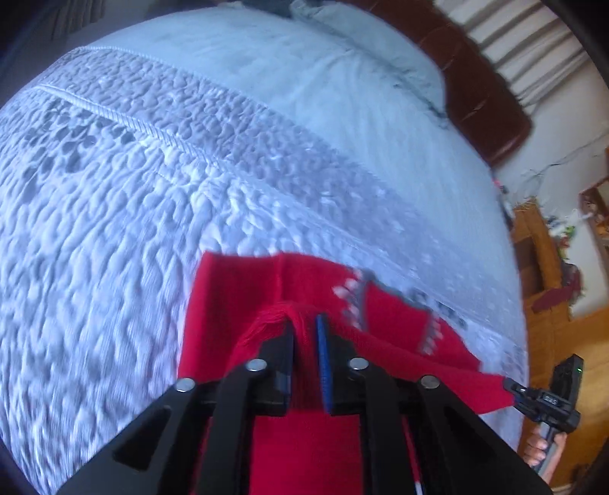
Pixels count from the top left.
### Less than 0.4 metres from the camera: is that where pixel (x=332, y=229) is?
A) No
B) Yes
B)

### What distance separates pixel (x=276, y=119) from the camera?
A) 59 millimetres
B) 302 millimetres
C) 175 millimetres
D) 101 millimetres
B)

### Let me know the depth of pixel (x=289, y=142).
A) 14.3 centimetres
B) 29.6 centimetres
B)

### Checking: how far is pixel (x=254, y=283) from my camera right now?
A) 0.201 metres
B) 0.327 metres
A)

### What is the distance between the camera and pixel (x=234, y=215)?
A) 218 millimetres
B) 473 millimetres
A)

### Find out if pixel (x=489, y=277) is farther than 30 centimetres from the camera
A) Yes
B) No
A)

